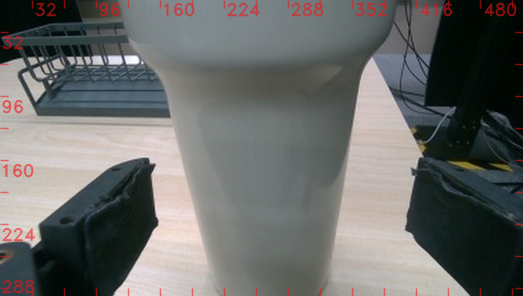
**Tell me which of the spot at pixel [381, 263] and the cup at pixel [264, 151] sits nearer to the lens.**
the cup at pixel [264, 151]

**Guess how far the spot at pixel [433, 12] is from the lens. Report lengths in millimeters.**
about 1474 millimeters

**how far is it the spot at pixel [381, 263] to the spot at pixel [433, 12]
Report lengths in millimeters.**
about 1655 millimeters

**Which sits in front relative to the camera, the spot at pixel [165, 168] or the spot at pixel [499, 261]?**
the spot at pixel [499, 261]

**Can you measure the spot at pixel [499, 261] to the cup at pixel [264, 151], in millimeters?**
about 66 millimeters

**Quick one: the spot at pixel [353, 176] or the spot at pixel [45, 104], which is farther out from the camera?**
the spot at pixel [45, 104]

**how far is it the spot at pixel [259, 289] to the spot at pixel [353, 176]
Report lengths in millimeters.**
about 156 millimeters

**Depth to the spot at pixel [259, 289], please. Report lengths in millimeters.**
about 148 millimeters

